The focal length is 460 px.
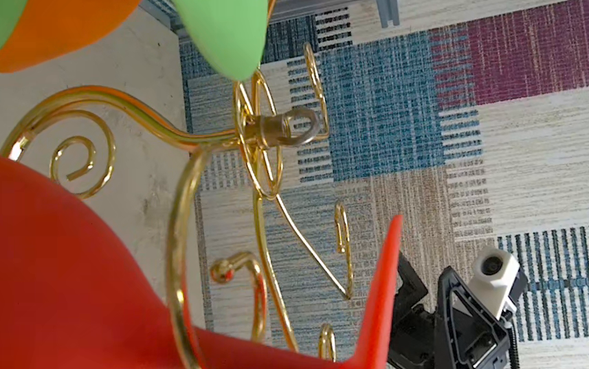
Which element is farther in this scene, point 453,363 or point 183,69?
point 183,69

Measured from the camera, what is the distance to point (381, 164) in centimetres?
78.2

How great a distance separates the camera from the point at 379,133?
78.8cm

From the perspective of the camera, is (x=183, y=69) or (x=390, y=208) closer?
(x=390, y=208)

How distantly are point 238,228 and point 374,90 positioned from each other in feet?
1.090

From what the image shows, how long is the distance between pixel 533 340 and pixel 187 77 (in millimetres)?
742

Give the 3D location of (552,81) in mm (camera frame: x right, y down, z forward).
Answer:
(413, -152, 710)

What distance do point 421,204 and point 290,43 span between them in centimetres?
35.4

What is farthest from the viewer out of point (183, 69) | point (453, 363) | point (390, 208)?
point (183, 69)

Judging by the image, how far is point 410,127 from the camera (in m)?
0.773

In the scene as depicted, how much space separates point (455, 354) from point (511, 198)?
453 mm

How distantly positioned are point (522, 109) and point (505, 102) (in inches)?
1.13

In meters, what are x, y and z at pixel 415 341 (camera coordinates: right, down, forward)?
(0.106, 0.129, 0.389)

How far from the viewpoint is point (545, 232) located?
0.692 meters

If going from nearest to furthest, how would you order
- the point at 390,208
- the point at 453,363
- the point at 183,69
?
the point at 453,363 < the point at 390,208 < the point at 183,69

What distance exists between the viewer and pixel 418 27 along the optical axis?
783mm

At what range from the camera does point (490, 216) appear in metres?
0.720

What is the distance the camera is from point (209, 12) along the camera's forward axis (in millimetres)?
117

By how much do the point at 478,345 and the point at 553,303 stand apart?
17.02 inches

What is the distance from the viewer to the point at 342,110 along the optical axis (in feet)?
2.660

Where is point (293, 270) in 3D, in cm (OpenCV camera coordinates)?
(0.0, 14.4, 81.5)

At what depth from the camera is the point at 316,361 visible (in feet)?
0.312
